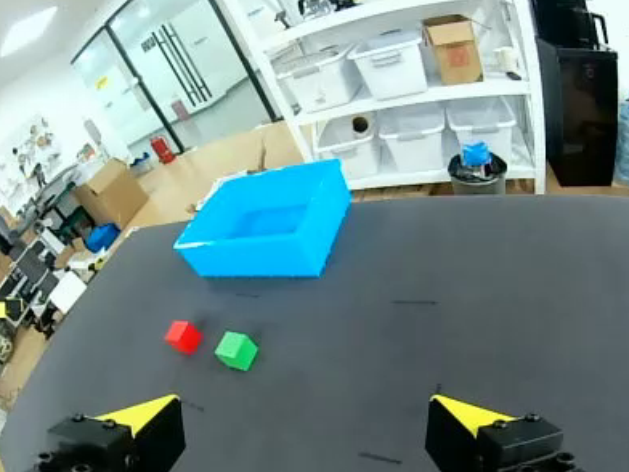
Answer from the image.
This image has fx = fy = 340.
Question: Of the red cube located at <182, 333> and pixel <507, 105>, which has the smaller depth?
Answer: The red cube located at <182, 333>.

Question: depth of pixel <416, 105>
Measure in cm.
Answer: 145.8 cm.

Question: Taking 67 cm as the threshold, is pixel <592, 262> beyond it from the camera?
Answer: No.

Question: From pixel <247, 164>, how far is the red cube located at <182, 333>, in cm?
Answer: 251.0 cm.

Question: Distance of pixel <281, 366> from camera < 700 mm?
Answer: Yes.

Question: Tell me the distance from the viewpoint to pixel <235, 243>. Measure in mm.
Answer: 420 mm.

